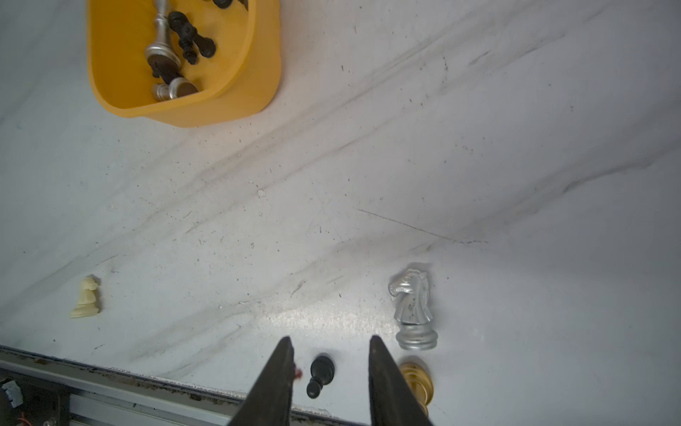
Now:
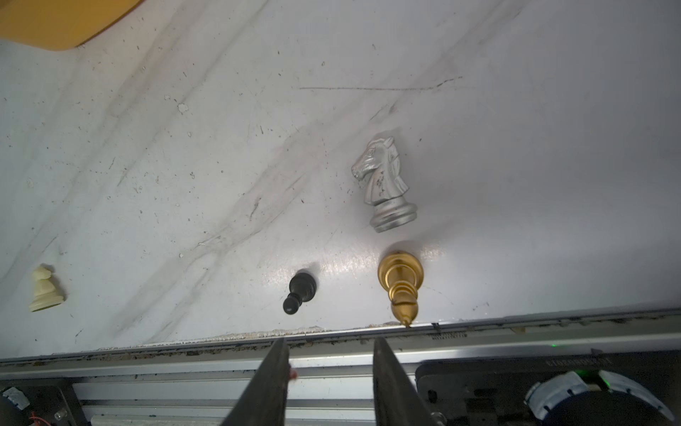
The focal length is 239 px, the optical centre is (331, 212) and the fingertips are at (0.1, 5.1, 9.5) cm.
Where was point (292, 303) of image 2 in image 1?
[315, 387]
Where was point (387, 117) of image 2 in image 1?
[424, 253]
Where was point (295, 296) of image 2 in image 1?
[318, 380]
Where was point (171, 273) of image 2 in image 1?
[206, 320]
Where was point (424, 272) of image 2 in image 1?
[433, 391]
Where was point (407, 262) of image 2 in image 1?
[421, 379]
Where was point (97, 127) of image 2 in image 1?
[186, 184]
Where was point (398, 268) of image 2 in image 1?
[412, 383]
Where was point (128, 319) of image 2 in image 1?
[151, 348]
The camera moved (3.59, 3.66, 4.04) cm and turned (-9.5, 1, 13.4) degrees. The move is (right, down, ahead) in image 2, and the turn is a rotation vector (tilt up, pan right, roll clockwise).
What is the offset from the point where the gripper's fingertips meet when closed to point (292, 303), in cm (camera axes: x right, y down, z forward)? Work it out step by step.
Match in image 1: (315, 387)
Lens distortion: small
Without the rotation = (315, 387) rotated by (9.5, -1, -13.4) degrees = (345, 332)
Shift in x = 345 − 292 = 53 px
Pixels from centre = 345 − 331 = 14 px
Depth = (focal length × move right − pixels from centre × move ahead) ÷ shift = (239 × 3.59 − 14 × 4.04) ÷ 53 = (858.01 − 56.56) ÷ 53 = 801.45 ÷ 53 = 15.1 cm
Right of the camera ≈ -2.5 cm
Down from the camera ≈ 5.3 cm
From the fingertips = (right, down, depth) − fingertips = (-2.5, 5.3, 15.1) − (0.1, 5.1, 9.5) = (-2.6, 0.2, 5.6) cm
Between the fingers? no
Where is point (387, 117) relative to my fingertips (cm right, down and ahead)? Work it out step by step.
Match in image 1: (424, 253)
Lens distortion: small, but non-square pixels can throw off triangulation
Depth by eye ≈ 15.0 cm
Right of the camera ≈ 3.6 cm
Down from the camera ≈ -5.6 cm
From the fingertips = (right, down, depth) − fingertips = (3.6, -5.6, 15.0) − (0.1, 5.1, 9.5) = (3.5, -10.7, 5.5) cm
Between the fingers? no
